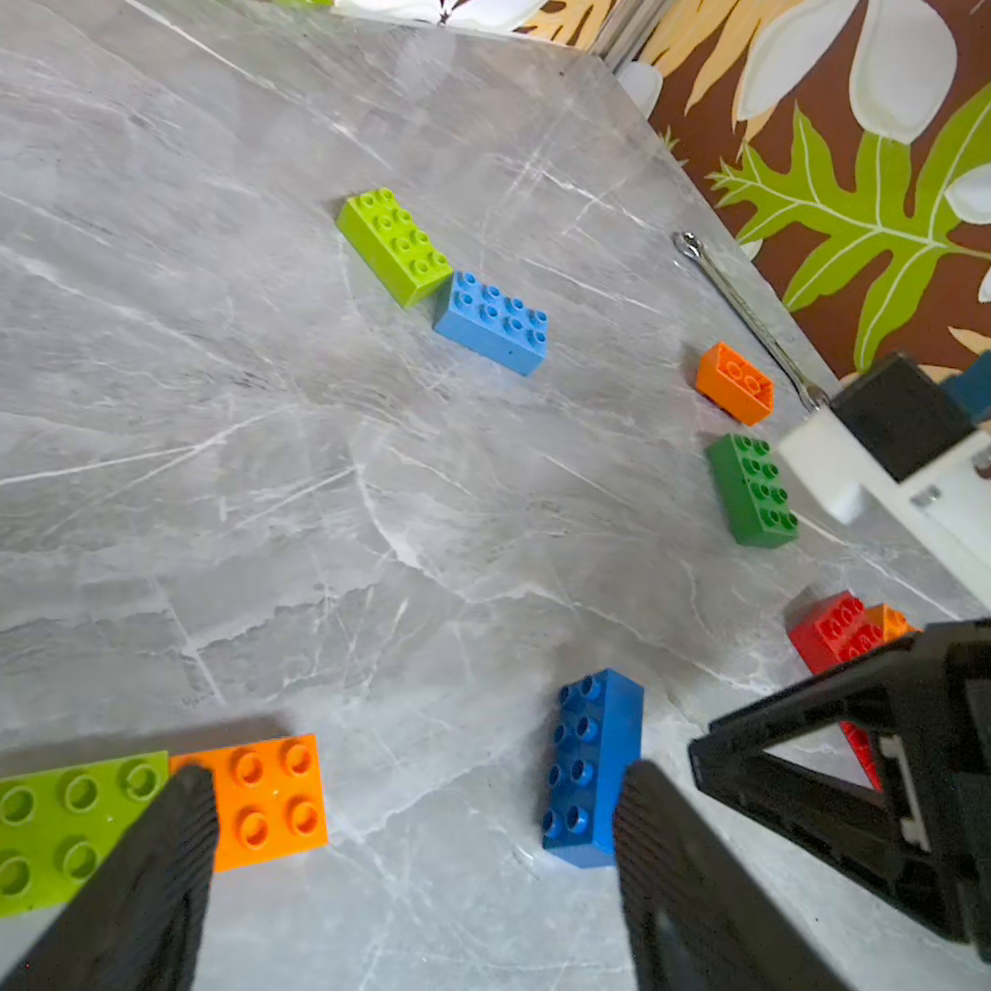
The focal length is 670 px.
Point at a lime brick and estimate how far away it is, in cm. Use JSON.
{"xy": [383, 232], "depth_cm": 37.2}
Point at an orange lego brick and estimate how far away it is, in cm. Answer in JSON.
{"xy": [270, 798], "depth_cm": 21.5}
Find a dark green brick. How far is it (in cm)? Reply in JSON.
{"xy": [763, 523], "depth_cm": 39.8}
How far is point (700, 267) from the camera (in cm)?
56.2
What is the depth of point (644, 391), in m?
0.44
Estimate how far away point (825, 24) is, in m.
0.58
